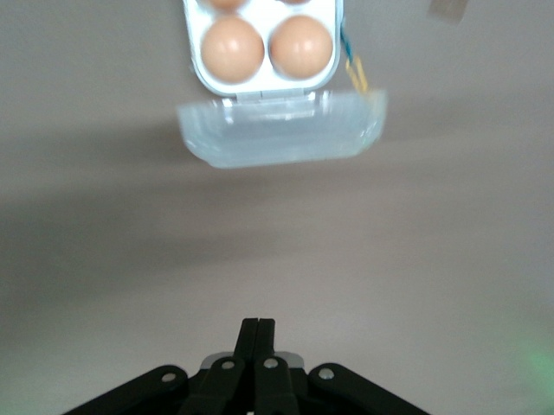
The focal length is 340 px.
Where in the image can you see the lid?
[282, 130]

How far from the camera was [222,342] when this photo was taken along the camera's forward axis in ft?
1.229

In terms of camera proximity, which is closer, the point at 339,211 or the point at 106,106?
the point at 106,106

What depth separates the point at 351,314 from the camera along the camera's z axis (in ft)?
1.249

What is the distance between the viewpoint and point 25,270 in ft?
1.012

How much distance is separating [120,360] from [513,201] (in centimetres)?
45.3

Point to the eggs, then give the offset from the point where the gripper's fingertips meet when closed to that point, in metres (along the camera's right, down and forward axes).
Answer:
[233,47], offset (-0.019, -0.166, 0.048)

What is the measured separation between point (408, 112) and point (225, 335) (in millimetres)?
293

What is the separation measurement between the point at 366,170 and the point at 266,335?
20.8 centimetres

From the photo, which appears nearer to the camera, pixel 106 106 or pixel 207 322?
pixel 106 106

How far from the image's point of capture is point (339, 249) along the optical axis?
1.123ft

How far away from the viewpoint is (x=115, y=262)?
31.7cm

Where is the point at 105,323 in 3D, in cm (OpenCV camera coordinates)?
(-18.1, 11.7, 34.4)

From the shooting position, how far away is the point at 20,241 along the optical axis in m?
0.296

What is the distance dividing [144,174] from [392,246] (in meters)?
0.252

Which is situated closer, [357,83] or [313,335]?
[357,83]

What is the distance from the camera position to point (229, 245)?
1.062 ft

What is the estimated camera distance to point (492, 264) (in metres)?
0.376

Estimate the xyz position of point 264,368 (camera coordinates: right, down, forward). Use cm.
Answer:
(-0.5, 5.4, 11.4)
